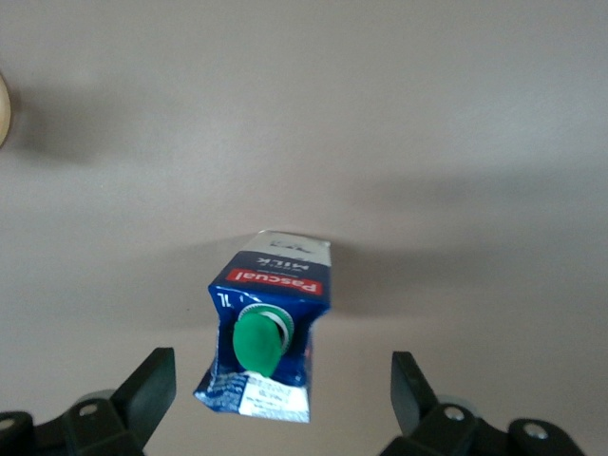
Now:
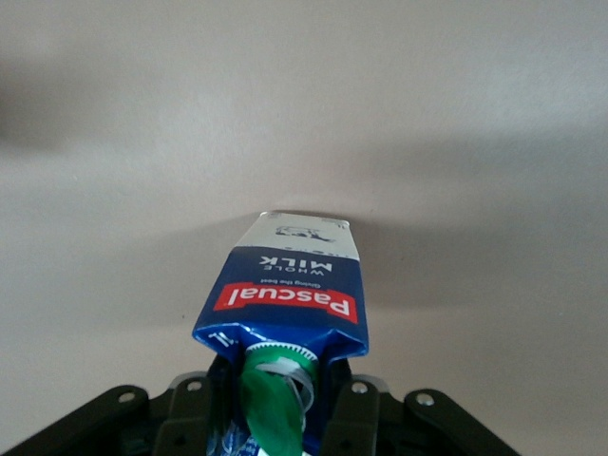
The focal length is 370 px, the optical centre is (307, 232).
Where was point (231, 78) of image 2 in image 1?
[238, 108]
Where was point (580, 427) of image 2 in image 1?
[531, 414]
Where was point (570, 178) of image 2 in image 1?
[515, 197]
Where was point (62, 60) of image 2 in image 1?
[98, 88]
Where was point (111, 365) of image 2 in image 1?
[120, 353]
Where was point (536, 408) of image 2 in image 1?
[493, 397]
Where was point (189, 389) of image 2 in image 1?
on the gripper
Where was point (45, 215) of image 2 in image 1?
[72, 217]
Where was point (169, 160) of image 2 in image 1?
[183, 173]
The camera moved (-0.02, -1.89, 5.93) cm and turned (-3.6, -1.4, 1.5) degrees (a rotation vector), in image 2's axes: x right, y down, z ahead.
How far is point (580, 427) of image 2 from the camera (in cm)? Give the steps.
Match in image 1: (531, 414)
Lens distortion: small
Corrected for the turn = (531, 414) rotated by (3.6, 1.4, -1.5) degrees = (541, 383)
Shift in y = 383 − 427 = -44 px
Pixels from centre = 383 − 232 = 151 px
Depth = (focal length × move down − pixels from centre × move ahead) / shift = (370 × (-1.89) − 151 × 5.93) / (-44) = (-699.3 − 895.43) / (-44) = -1594.73 / (-44) = 36.2 cm
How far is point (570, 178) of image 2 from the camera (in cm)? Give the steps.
Match in image 1: (515, 197)
Lens distortion: small
Corrected for the turn = (515, 197) rotated by (3.6, 1.4, -1.5) degrees = (528, 167)
Shift in x = 528 − 570 = -42 px
Pixels from centre = 528 − 307 = 221 px
Depth = (focal length × move right − pixels from centre × move ahead) / shift = (370 × (-0.02) − 221 × 5.93) / (-42) = (-7.4 − 1310.53) / (-42) = -1317.93 / (-42) = 31.4 cm
